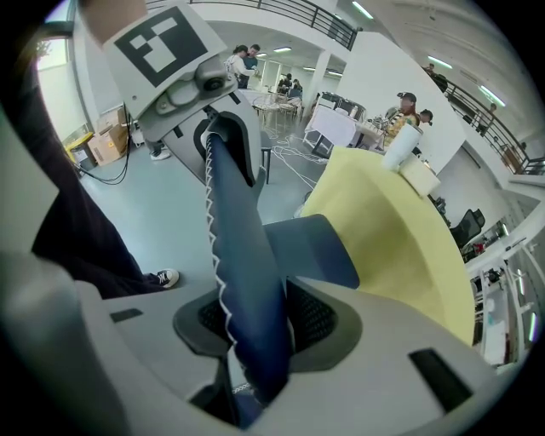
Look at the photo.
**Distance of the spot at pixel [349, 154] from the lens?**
~43 centimeters

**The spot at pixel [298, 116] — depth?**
~317 centimeters

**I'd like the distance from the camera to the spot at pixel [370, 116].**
~255 centimeters

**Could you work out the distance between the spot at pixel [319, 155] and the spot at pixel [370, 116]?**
~270 centimeters

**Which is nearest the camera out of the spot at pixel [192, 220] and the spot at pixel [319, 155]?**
The spot at pixel [192, 220]

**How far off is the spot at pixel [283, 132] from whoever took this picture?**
~237 centimeters

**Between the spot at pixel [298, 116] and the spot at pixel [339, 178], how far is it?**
~383 centimeters

